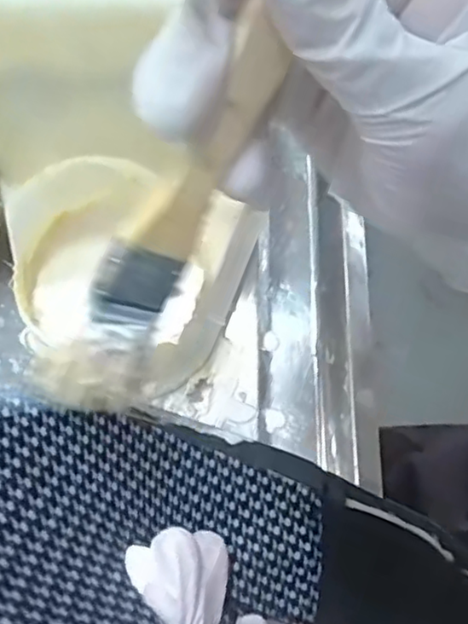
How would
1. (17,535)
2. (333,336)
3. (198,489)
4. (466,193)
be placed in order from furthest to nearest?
(333,336) → (198,489) → (466,193) → (17,535)

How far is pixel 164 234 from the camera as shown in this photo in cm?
16.9

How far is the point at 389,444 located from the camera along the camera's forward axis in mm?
444

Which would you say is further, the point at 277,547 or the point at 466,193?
the point at 277,547

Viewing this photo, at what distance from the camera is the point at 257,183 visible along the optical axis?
0.554ft

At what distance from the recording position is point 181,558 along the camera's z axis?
18.0cm

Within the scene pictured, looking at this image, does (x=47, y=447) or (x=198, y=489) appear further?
(x=198, y=489)

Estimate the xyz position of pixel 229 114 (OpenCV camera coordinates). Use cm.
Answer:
(-0.1, -4.7, 15.5)

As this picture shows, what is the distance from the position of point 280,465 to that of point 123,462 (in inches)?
2.35

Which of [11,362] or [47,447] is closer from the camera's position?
[47,447]

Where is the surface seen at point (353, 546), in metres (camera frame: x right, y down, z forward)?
(0.041, 0.080, 0.224)

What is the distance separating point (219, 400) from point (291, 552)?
114 millimetres

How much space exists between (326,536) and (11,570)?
0.394 ft

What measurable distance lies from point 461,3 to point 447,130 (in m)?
0.03

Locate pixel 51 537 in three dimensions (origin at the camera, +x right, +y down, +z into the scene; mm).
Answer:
(-43, 53, 159)

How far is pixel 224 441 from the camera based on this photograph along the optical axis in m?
0.23

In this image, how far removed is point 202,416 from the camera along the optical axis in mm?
331

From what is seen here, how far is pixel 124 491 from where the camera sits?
0.20 m

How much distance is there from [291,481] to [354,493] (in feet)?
0.07

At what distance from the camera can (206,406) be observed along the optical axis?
1.090 ft

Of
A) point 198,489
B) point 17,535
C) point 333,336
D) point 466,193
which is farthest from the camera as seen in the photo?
point 333,336

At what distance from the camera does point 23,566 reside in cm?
14.5

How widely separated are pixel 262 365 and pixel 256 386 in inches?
0.46
